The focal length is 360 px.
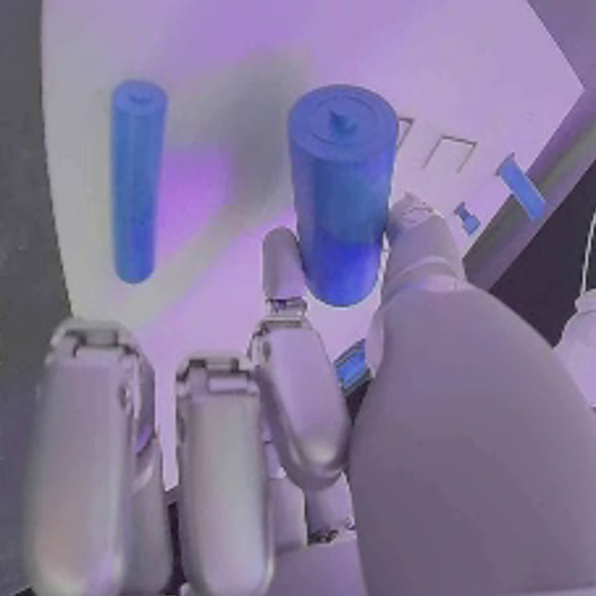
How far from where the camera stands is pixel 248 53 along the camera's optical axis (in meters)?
0.097

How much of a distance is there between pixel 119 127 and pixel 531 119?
0.917ft

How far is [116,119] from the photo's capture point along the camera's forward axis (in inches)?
3.13

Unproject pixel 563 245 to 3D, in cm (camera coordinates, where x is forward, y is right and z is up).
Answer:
(62.4, 56.7, 10.2)

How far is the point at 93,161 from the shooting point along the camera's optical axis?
92 millimetres

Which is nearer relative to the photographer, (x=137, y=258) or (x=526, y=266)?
(x=137, y=258)

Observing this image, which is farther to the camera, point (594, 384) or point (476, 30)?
point (594, 384)

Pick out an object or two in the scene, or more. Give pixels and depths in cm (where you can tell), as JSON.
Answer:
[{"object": "blue cylinder", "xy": [342, 192]}, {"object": "slim blue peg", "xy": [135, 177], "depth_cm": 8.9}]

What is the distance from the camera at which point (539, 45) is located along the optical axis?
16.6 cm

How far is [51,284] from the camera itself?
11.3cm

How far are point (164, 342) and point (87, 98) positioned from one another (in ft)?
0.353

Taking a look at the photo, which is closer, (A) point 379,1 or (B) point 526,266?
(A) point 379,1

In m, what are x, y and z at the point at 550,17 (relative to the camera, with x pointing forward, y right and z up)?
(0.151, 0.141, 0.139)

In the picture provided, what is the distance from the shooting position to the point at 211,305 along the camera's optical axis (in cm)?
17.2

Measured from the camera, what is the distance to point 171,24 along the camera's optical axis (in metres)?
0.080

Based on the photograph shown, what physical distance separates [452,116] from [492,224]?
253mm

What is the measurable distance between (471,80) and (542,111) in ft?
0.426

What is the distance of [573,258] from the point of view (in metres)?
0.609
